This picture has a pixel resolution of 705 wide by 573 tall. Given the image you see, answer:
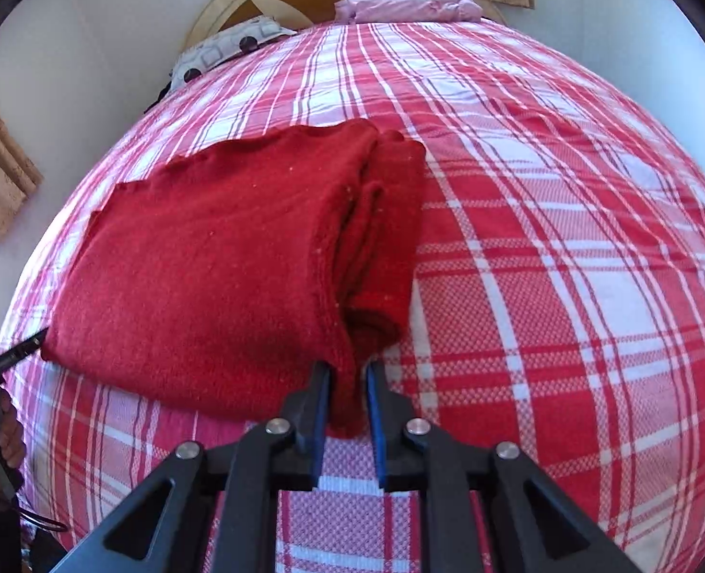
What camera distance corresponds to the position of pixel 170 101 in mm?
756

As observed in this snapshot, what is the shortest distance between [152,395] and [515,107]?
1.457ft

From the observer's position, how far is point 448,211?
17.8cm

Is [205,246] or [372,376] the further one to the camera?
[205,246]

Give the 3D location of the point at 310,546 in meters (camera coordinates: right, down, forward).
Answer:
(-0.018, 0.113, 0.090)

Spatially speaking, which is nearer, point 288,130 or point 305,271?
point 305,271

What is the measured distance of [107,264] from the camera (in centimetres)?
21.1

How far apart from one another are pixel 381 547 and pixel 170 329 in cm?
15.8

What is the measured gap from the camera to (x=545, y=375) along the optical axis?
0.108m

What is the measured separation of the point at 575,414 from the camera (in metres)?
0.094

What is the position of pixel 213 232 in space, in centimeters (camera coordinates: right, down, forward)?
(-9.7, -3.9, 18.9)

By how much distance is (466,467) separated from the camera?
0.064 meters

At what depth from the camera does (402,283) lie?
0.447ft

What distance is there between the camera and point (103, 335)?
0.529 ft

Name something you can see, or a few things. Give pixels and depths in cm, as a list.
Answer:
- sweater (220, 267): 16.2 cm

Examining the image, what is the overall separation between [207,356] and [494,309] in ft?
0.479

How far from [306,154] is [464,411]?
0.223 meters

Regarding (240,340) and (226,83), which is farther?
(226,83)
